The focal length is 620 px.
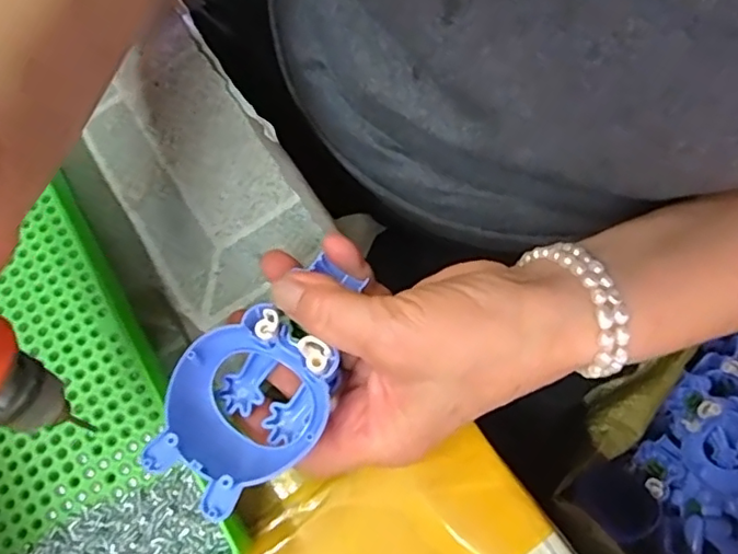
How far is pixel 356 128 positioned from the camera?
1.195 ft

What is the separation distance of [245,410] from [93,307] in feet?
0.319

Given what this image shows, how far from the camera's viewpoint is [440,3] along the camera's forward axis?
24.1 cm

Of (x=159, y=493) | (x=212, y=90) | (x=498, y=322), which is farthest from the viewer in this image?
(x=212, y=90)

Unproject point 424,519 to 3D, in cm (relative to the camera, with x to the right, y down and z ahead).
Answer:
(2.3, 10.3, 26.2)

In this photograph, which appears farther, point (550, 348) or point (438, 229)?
point (438, 229)

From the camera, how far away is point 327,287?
0.761 ft

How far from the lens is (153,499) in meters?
0.259

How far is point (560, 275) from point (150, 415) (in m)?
0.187

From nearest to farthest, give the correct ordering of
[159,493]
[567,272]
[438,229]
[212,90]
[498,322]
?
1. [498,322]
2. [567,272]
3. [159,493]
4. [212,90]
5. [438,229]

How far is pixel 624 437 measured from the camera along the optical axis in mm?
424

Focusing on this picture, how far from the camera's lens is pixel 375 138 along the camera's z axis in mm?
359

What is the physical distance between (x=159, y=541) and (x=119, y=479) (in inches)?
1.53

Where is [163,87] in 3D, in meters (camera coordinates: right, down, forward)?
(-0.111, -0.103, 0.333)

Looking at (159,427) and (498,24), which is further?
(159,427)

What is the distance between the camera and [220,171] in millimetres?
320

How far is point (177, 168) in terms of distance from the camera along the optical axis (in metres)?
0.321

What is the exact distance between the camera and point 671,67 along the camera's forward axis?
0.674 feet

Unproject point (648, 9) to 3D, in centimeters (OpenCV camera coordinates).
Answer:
(9.2, -8.8, 20.3)

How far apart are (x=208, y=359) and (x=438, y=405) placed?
0.094 meters

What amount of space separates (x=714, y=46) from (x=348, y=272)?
0.151 metres

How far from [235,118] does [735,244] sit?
0.790ft
